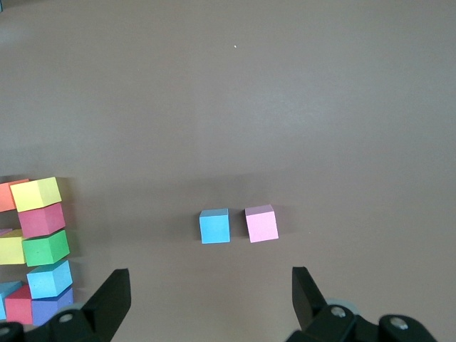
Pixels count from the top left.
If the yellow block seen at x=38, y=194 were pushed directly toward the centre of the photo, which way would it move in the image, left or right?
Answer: right
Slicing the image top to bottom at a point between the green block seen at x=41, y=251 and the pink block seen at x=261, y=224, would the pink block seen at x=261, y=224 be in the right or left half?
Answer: right
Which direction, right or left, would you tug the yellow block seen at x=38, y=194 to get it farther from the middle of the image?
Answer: left
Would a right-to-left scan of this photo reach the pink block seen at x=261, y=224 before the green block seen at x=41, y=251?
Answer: yes
